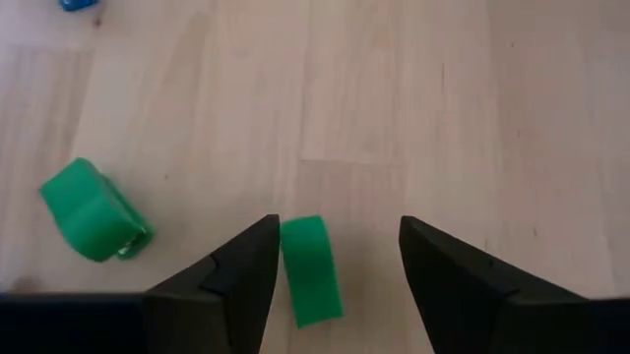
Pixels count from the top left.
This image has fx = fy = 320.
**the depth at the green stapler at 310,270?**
4.4 in.

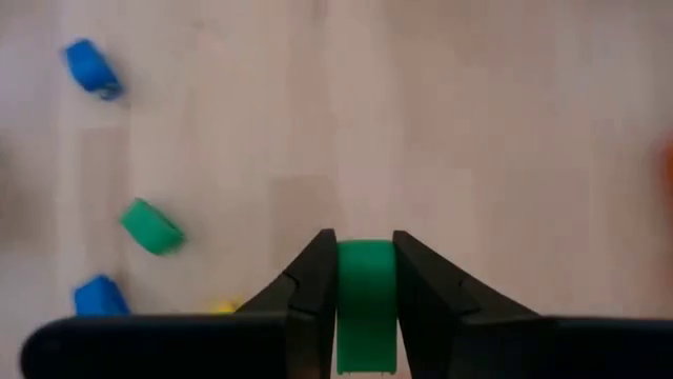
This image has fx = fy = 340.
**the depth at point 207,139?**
9.1 in.

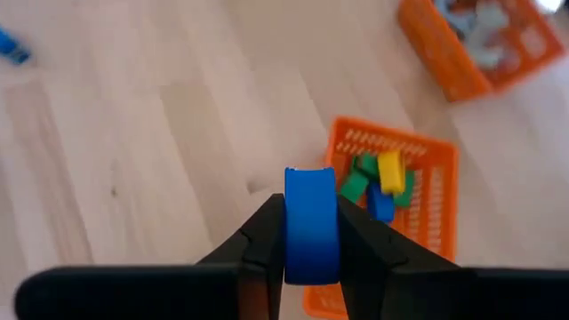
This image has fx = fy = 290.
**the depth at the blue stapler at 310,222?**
3.5 in.

